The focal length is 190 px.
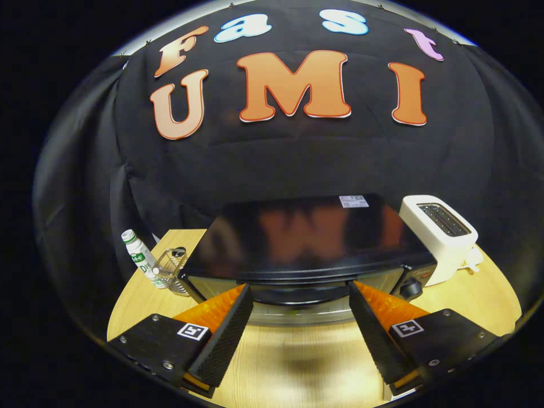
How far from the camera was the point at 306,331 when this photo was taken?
255mm

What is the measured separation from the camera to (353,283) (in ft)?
0.420

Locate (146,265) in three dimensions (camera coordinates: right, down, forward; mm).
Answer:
(-302, 156, 339)

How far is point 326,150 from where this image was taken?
22.18 inches

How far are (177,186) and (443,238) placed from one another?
906 mm

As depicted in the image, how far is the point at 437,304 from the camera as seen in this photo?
208 millimetres

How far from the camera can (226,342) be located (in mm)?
70

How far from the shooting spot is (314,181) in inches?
24.43

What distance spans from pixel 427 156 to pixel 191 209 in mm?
1031

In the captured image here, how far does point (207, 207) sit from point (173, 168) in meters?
0.249

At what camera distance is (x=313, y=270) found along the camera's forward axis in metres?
0.181

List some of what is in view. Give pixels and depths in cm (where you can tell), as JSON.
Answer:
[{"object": "toaster oven", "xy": [304, 243], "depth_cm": 22.5}, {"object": "wooden table", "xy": [298, 362]}]

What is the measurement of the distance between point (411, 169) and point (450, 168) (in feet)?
0.767

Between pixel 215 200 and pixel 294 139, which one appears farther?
pixel 215 200

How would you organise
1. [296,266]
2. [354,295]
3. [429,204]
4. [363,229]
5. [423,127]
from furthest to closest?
[423,127], [429,204], [363,229], [296,266], [354,295]

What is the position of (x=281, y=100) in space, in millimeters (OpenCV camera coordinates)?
(16, -371, 497)

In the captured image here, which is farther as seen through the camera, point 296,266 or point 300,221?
point 300,221

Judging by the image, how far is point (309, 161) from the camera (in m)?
0.591
